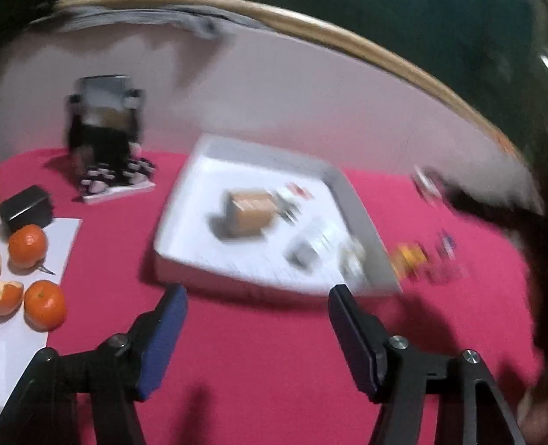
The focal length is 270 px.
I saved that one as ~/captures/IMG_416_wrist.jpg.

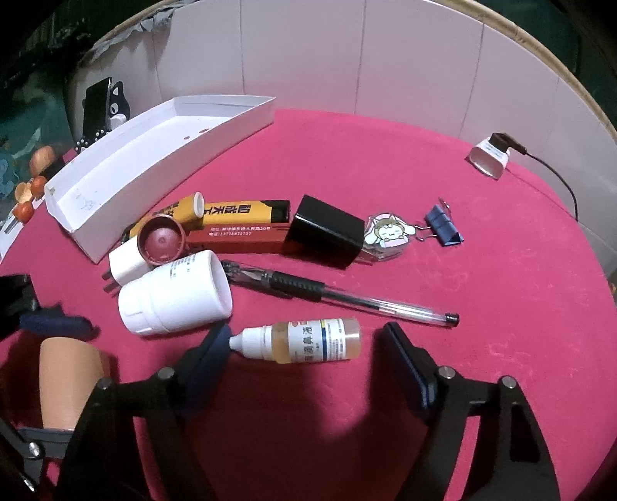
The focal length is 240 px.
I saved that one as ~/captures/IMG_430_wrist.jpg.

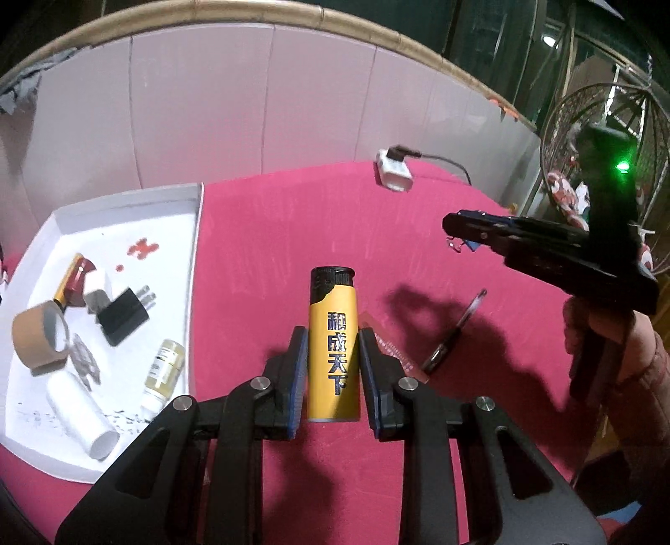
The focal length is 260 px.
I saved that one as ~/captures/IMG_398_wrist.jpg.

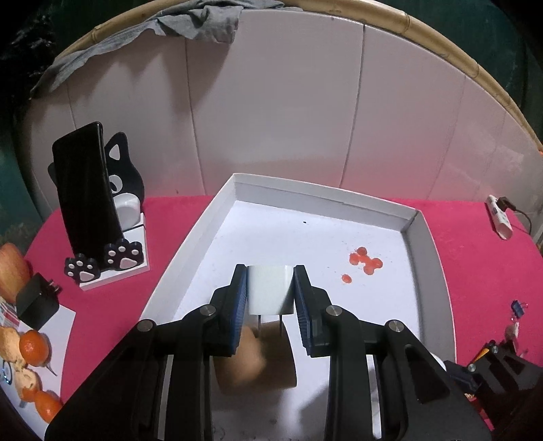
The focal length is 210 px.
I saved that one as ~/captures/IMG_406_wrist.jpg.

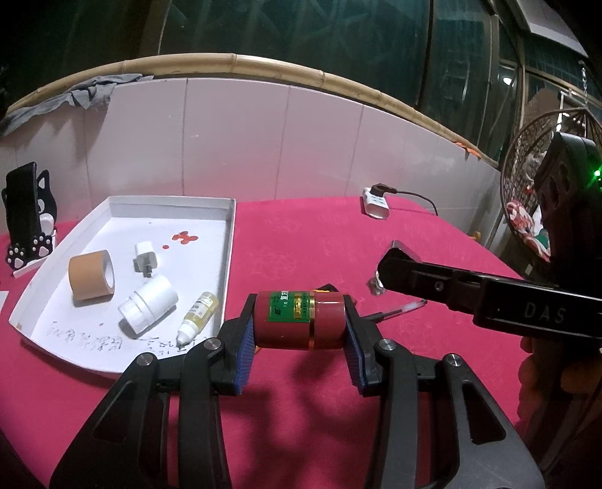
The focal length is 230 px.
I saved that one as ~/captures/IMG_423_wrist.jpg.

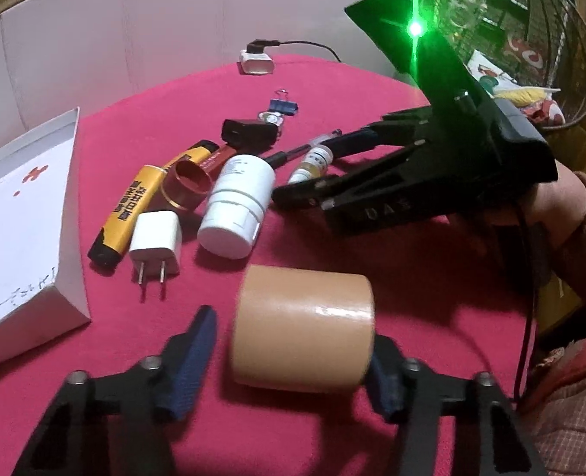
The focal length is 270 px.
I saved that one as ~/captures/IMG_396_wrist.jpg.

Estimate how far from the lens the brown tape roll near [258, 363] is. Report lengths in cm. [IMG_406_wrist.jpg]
10.1cm

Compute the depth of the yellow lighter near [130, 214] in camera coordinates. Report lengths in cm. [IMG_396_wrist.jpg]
14.7cm

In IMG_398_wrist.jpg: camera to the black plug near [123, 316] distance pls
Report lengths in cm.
15.6cm

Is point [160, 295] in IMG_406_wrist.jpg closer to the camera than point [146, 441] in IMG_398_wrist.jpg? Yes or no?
no

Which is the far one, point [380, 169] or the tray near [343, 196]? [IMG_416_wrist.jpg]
point [380, 169]

